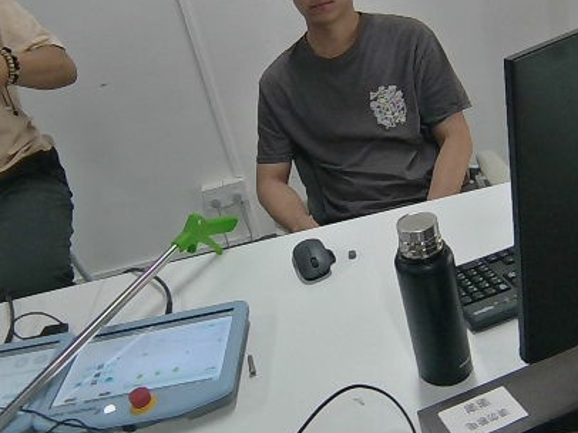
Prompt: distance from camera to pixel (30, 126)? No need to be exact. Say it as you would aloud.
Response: One hundred sixty-seven centimetres

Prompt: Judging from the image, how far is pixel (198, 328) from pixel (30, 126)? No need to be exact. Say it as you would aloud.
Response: Ninety-one centimetres

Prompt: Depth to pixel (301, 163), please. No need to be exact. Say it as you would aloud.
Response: One hundred sixty-seven centimetres

